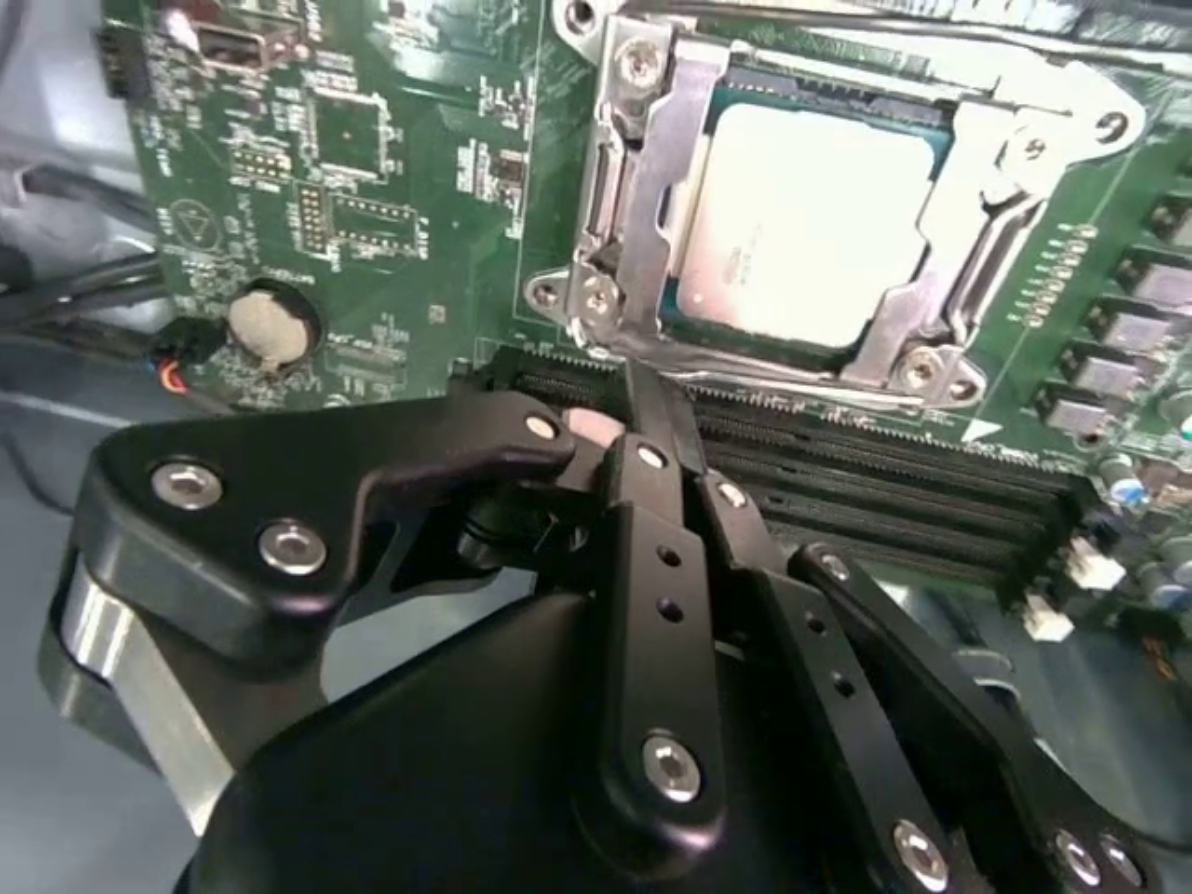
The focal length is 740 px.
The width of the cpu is 4 cm.
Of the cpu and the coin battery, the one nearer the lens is the cpu.
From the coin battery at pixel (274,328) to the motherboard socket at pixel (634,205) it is 9 cm.
